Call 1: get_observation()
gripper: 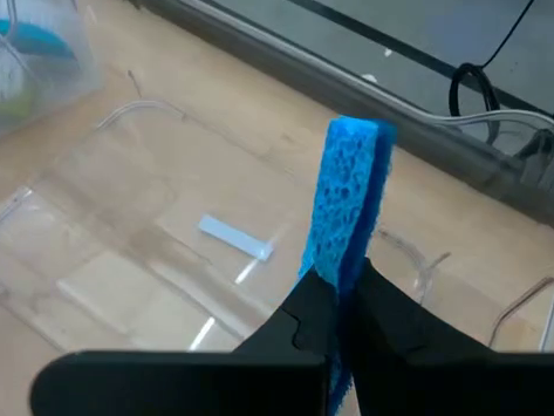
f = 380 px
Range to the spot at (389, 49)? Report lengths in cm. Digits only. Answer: 150.6
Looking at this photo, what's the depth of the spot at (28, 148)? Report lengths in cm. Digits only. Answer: 24.3
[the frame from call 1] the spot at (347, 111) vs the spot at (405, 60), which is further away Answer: spot at (405, 60)
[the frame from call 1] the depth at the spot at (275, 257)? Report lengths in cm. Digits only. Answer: 21.1
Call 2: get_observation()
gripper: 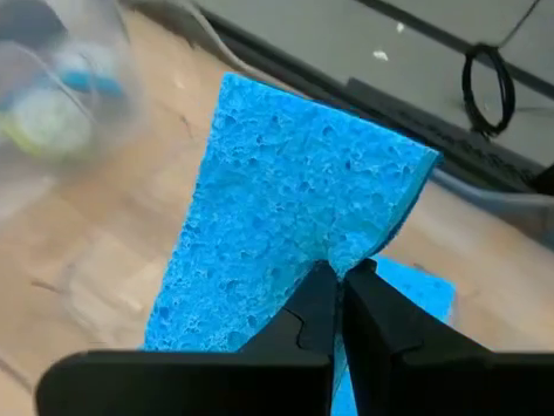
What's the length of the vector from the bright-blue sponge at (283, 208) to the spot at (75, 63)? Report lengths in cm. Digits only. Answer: 22.4
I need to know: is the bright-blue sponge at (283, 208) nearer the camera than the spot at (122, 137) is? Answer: Yes.
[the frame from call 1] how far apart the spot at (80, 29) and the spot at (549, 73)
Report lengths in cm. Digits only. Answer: 178.8
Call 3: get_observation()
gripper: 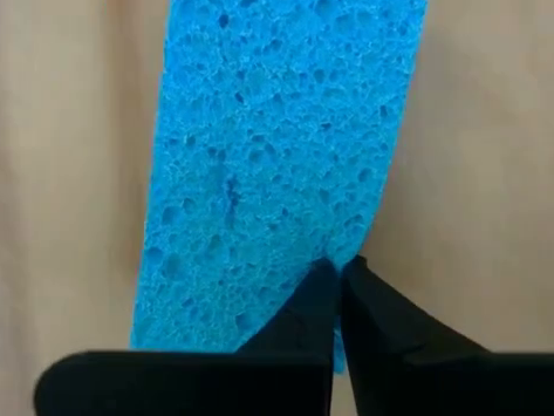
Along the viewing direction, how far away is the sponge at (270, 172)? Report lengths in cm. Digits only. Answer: 9.6
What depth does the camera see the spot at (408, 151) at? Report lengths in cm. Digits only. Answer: 10.3
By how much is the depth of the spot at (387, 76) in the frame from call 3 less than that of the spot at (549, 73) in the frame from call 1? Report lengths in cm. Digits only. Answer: 137.9
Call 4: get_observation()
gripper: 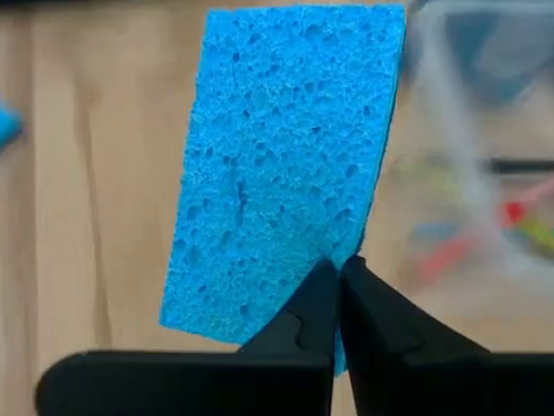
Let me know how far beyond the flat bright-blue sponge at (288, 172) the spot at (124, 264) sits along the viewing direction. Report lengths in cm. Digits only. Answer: 17.0
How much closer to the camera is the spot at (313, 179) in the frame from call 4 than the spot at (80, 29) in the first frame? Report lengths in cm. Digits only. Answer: 15.4
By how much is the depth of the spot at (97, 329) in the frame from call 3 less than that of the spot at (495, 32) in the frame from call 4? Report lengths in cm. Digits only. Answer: 13.2
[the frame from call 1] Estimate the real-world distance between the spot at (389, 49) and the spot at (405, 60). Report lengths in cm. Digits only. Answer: 8.3
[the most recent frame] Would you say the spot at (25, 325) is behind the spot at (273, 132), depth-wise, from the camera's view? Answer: Yes.
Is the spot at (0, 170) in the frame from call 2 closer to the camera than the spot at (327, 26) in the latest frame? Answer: No.
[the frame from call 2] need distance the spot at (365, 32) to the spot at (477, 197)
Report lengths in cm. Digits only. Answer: 138.8
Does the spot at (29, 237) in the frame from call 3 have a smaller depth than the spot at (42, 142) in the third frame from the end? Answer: Yes.
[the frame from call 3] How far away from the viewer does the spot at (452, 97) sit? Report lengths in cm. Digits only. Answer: 10.1
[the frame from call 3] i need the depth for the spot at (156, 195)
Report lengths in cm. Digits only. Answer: 9.7
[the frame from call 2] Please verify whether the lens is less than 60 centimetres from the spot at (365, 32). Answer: No.
